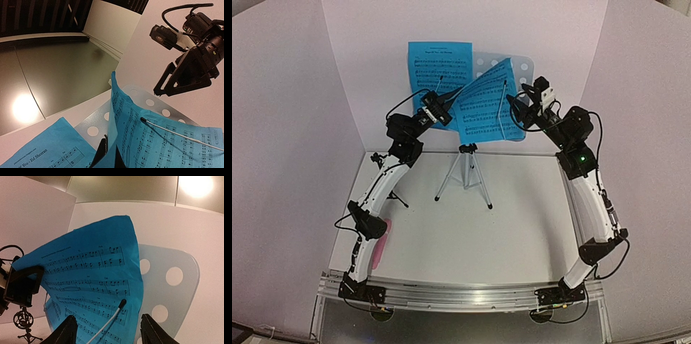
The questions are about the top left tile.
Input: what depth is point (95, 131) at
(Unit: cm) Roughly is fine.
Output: approximately 19 cm
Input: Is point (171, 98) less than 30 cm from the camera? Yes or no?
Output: no
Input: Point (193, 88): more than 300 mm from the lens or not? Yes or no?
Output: no
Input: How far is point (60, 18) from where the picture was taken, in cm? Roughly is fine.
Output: approximately 126 cm
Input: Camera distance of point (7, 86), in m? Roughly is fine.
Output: approximately 0.54 m
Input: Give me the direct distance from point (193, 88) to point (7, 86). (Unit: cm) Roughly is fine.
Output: approximately 84 cm
